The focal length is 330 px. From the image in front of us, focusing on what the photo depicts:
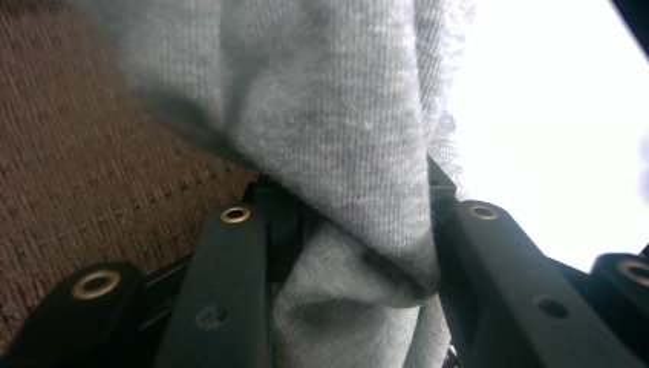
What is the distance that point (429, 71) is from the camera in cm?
7.9

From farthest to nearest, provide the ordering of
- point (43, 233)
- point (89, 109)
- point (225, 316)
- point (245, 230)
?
point (89, 109) → point (43, 233) → point (245, 230) → point (225, 316)

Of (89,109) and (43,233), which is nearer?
(43,233)

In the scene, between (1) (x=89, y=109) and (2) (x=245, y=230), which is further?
(1) (x=89, y=109)

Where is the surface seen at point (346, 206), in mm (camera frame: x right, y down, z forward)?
(5, 5, 73)

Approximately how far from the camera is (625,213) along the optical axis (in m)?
0.383

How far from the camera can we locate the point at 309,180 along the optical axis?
2.91 inches

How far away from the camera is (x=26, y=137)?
0.205 metres

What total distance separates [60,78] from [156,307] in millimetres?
230

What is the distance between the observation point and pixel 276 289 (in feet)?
0.277

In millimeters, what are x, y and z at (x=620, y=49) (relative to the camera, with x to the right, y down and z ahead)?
(414, -188, 462)

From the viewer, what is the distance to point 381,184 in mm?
72

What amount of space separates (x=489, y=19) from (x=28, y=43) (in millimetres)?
437

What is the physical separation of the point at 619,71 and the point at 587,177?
190 mm

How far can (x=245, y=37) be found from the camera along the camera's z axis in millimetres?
73

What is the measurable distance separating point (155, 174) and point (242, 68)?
0.181 m

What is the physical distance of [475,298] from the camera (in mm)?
65

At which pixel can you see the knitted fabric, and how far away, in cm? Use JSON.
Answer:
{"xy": [345, 154], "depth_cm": 7.1}
